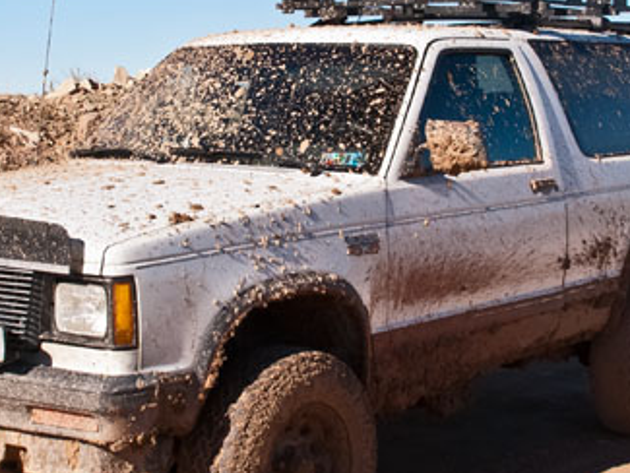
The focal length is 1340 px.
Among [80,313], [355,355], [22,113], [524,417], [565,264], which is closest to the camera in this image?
[80,313]

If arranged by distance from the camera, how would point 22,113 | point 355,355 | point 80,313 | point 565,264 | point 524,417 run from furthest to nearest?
1. point 22,113
2. point 524,417
3. point 565,264
4. point 355,355
5. point 80,313

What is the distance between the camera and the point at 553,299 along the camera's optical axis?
6.31 m

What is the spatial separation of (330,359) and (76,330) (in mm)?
1009

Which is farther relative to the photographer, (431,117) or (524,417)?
(524,417)

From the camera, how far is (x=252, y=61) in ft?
20.2

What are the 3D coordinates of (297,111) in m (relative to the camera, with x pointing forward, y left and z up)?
(5.78, 0.08, 0.54)

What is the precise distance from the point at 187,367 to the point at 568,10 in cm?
361

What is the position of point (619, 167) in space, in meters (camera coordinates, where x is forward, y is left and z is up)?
(6.76, -1.54, 0.35)

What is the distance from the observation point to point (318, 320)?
17.2 feet

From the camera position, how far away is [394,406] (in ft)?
18.3

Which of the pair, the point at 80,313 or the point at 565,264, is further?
the point at 565,264

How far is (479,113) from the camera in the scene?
604 cm

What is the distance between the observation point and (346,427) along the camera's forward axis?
5.05 metres

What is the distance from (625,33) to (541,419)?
2183mm

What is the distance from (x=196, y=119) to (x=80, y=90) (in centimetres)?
1296

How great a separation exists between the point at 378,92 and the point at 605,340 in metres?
2.07

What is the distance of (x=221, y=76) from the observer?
6.20m

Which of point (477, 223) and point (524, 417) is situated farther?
point (524, 417)

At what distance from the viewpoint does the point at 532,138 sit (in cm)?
628

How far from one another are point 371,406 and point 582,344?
1993 millimetres

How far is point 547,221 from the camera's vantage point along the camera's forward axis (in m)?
6.20

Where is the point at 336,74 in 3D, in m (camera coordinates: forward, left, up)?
(5.89, -0.09, 0.72)
